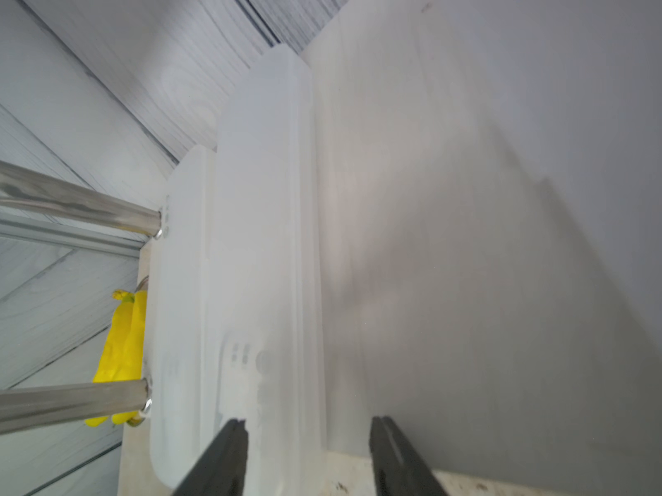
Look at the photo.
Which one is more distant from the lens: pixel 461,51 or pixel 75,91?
pixel 75,91
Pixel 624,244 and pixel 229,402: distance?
around 0.141 metres
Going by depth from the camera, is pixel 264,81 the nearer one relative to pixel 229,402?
no
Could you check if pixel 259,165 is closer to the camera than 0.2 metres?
yes
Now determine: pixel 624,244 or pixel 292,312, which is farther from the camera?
pixel 292,312
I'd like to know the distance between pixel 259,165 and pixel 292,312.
around 0.088 metres
